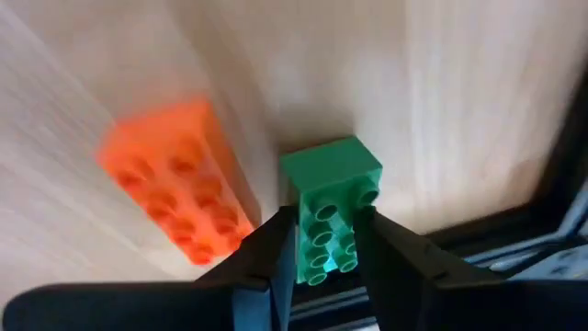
**Question:** When swapping the orange block at 175,179 and the green block at 328,216, which object travels toward the left of the frame: the orange block at 175,179 or the green block at 328,216?
A. the green block
B. the orange block
**Answer:** A. the green block

**Question:** Split the photo with one vertical cut so the orange block at 175,179 and the green block at 328,216 land in different parts: is the orange block at 175,179 in the right or left part?
A. right
B. left
**Answer:** B. left

